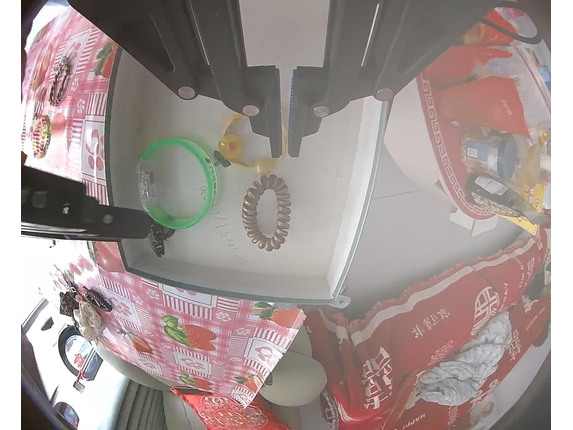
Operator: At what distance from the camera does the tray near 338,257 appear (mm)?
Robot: approx. 172 millimeters
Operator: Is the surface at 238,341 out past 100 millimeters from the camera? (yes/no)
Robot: yes
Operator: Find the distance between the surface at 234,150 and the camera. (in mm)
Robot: approx. 146 millimeters
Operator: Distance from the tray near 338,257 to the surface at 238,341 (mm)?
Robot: approx. 200 millimeters
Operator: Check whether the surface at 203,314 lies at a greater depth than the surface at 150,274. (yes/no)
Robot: yes
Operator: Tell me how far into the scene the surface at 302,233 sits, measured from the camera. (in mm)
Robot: approx. 178 millimeters
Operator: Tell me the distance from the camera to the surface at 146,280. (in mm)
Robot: approx. 199 millimeters
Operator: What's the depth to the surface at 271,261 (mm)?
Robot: approx. 186 millimeters
